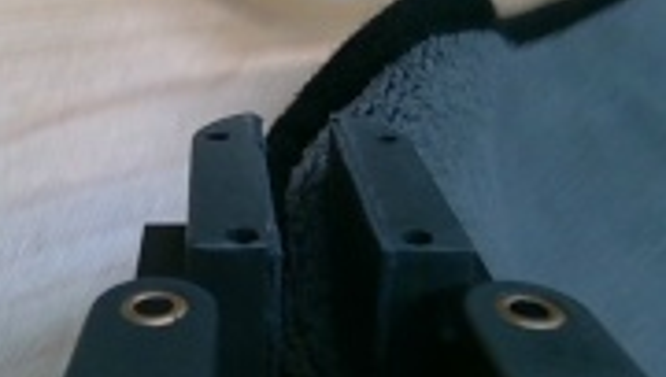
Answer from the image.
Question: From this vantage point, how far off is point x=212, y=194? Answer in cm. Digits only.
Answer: 8.3

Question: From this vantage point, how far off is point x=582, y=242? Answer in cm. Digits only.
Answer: 19.3

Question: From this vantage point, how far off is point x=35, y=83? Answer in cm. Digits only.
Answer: 13.2

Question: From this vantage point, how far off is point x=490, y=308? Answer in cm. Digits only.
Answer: 7.3

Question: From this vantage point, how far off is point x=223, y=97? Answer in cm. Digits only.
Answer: 15.6

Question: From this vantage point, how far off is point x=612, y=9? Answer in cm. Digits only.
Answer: 26.1

